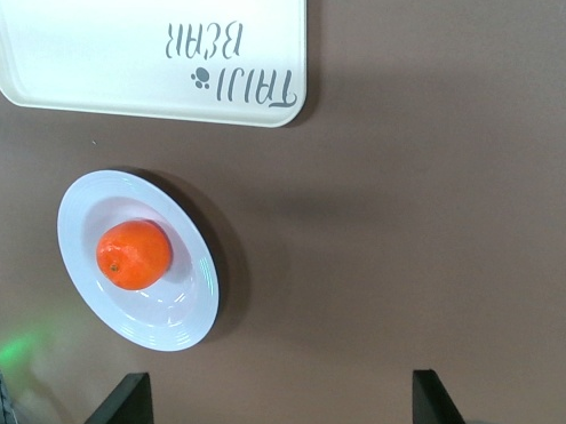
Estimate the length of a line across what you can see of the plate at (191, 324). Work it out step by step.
True size ≈ 21.6 cm
Edge pixels: (80, 177), (195, 343)
Apparent size = √((195 − 80)² + (343 − 177)²) = 202 px
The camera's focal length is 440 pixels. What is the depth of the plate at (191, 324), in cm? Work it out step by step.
Distance = focal length × true size / apparent size = 440 × 21.6 / 202 = 47.0 cm
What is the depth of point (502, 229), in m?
0.351
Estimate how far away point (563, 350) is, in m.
0.366
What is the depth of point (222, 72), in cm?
39.5
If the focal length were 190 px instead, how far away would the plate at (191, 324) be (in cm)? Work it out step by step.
Distance = focal length × true size / apparent size = 190 × 21.6 / 202 = 20.3 cm
